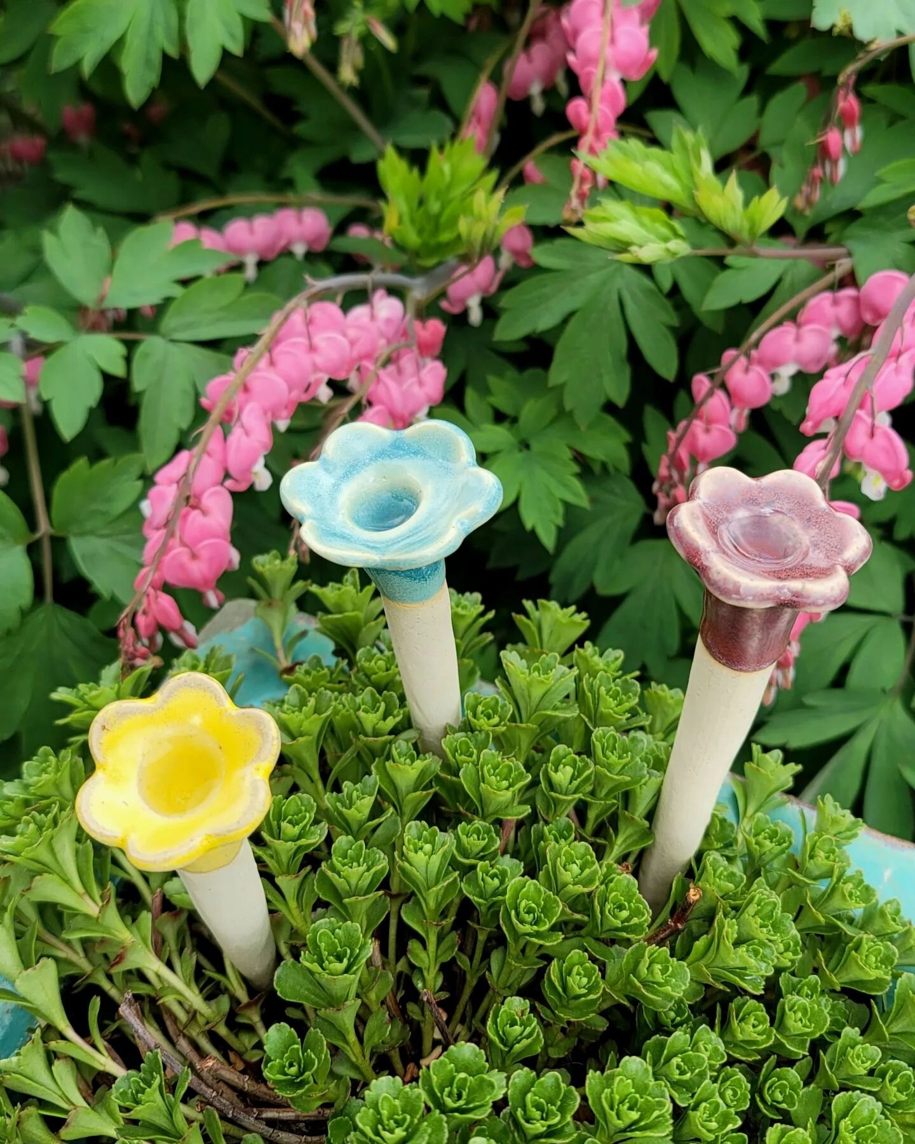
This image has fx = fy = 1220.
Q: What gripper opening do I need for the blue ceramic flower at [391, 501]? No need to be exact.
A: 2 inches, roughly.
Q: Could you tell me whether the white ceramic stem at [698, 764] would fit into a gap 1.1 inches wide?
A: Yes.
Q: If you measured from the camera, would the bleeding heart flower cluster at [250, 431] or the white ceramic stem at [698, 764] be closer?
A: The white ceramic stem is the nearer one.
